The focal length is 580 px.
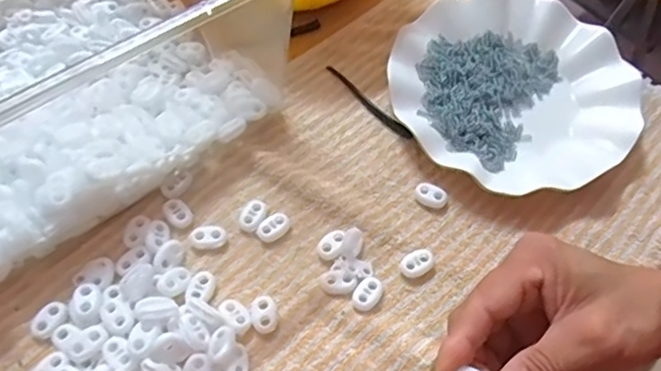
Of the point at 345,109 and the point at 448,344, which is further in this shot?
the point at 345,109

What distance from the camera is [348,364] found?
334 millimetres

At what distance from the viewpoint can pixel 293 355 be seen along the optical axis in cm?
33.8

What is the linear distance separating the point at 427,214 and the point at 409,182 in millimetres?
26

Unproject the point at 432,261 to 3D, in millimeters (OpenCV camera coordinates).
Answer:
(65, 48, 360)

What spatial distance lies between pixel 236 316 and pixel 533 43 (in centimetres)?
31.0

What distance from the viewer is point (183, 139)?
0.385 metres

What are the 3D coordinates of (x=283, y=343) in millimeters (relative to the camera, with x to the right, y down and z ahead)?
(-27, 94, 342)

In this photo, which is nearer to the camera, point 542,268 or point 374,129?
point 542,268

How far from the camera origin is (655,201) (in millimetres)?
384

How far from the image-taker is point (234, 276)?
0.364 meters

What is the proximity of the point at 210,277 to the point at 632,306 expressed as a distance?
9.37 inches

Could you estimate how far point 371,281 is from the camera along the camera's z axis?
35.4 cm

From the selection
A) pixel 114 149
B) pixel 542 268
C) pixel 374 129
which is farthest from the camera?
pixel 374 129

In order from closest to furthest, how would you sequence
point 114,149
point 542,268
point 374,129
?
point 542,268
point 114,149
point 374,129

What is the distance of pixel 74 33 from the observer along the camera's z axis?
447 mm

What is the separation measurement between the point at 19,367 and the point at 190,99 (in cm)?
19.6

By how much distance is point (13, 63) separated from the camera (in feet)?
1.412

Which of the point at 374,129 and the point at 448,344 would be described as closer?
the point at 448,344

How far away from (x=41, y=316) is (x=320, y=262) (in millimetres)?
165

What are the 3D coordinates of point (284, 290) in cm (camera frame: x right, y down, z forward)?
(-2.8, 6.5, 35.8)

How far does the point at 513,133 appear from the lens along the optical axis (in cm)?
41.2

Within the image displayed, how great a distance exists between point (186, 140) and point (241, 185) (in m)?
0.046
